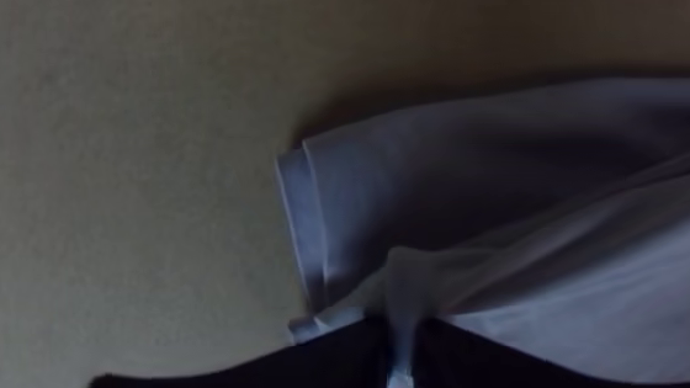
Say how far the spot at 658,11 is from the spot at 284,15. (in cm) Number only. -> 18.5
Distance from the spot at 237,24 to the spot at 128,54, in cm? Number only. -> 4.7
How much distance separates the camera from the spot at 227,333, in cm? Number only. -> 15.7
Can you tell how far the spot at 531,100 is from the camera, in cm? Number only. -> 15.3
